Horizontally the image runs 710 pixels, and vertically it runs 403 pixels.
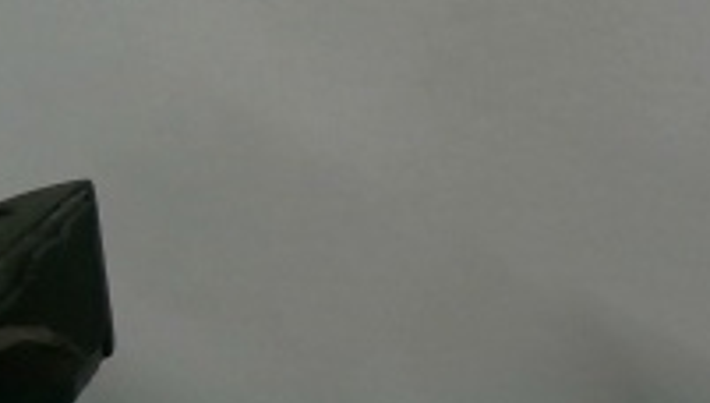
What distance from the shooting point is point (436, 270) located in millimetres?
143

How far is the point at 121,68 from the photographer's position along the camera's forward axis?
0.167m

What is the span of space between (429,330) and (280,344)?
0.027m

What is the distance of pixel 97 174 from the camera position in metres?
0.159

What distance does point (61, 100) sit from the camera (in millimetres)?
166

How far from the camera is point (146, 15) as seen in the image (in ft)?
0.559

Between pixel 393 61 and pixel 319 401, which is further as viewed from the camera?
pixel 393 61

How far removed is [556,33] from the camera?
15.6 cm

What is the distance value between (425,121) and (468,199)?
19 mm

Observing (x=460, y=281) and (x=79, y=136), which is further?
(x=79, y=136)

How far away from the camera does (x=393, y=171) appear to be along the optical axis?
151 millimetres

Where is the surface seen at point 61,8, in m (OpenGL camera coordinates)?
(-0.065, 0.043, -0.174)

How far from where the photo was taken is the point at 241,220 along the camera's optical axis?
5.96 inches

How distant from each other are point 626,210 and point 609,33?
0.127ft

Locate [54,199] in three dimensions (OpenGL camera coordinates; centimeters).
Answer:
(-3.2, 0.0, -8.4)

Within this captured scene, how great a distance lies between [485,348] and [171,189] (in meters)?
0.069

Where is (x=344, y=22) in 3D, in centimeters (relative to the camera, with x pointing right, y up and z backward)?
(-0.2, 3.8, -16.3)

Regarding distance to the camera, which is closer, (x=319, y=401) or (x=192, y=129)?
(x=319, y=401)

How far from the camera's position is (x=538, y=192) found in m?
0.145

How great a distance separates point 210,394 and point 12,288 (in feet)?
0.242
